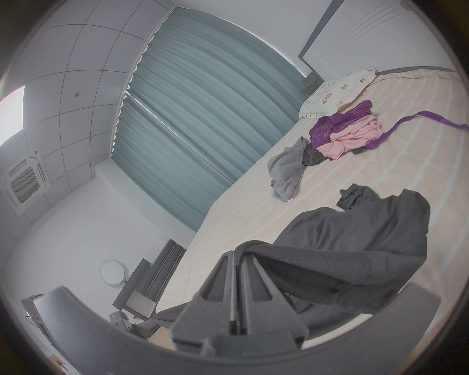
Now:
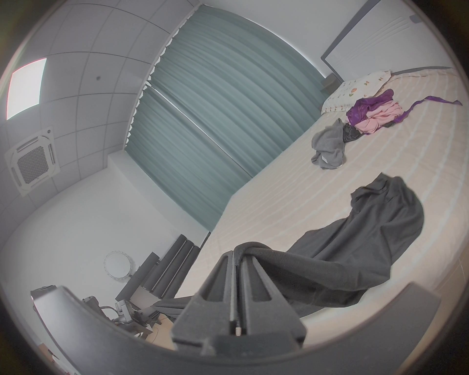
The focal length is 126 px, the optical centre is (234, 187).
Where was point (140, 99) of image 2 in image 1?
[121, 109]
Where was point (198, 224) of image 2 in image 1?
[187, 227]
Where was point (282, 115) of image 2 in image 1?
[260, 119]
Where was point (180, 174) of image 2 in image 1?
[165, 181]
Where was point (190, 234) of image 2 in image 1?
[179, 239]
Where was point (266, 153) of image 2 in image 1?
[245, 159]
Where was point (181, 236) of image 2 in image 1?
[170, 241]
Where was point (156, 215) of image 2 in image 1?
[145, 221]
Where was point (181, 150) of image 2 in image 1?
[163, 158]
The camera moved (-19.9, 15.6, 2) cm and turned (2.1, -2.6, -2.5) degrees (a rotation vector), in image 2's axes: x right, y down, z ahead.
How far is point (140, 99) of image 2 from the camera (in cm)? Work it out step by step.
In image 1: (121, 109)
Lens distortion: too large to triangulate
Depth ≈ 172.8 cm
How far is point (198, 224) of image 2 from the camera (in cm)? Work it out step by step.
In image 1: (187, 227)
Lens distortion: small
Corrected for the turn = (187, 227) rotated by (-2.1, 2.6, 2.5) degrees = (191, 229)
Shift in x = 191 - 198 = -7 px, too small to triangulate
Depth ≈ 270.0 cm
